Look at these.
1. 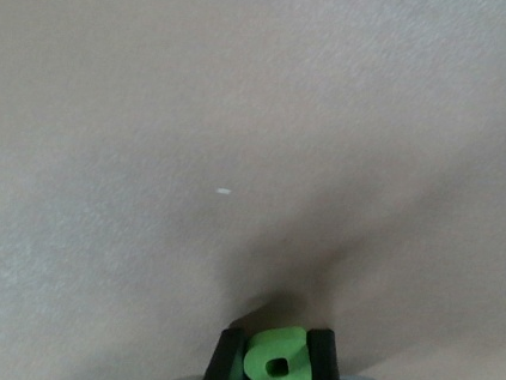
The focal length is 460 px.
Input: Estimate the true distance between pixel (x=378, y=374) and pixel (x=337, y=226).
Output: ~5.4 cm
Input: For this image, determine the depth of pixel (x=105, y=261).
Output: ~16.4 cm
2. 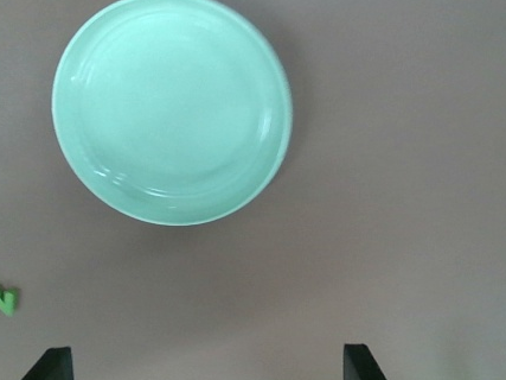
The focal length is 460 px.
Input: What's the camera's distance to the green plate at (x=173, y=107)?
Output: ~39.8 cm
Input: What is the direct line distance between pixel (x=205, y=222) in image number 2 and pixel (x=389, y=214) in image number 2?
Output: ~17.7 cm
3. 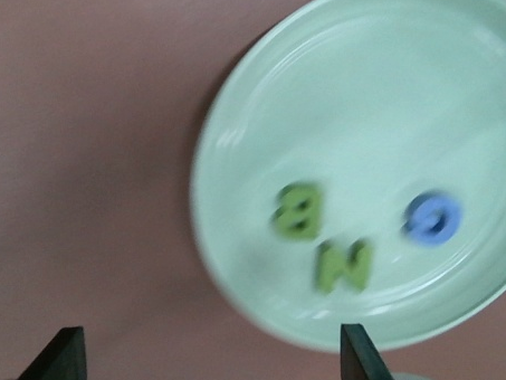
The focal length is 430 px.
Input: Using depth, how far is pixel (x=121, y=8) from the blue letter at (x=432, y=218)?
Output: ~19.8 cm
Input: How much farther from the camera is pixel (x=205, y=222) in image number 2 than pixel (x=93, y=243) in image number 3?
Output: 21.1 cm
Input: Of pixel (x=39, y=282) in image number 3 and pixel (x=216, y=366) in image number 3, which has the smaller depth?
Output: Pixel (x=39, y=282) in image number 3
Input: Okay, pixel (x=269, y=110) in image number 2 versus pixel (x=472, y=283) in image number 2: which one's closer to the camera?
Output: Pixel (x=269, y=110) in image number 2
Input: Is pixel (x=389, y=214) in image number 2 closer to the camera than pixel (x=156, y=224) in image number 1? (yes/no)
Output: No
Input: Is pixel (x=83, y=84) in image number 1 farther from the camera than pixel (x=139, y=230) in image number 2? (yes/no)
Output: No
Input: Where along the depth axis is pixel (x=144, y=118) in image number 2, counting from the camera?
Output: ~40.1 cm
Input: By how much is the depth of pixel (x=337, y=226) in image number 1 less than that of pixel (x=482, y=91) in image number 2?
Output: 24.9 cm
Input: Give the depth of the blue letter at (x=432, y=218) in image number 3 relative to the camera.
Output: ~24.7 cm
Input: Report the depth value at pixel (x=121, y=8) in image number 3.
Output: ~19.6 cm
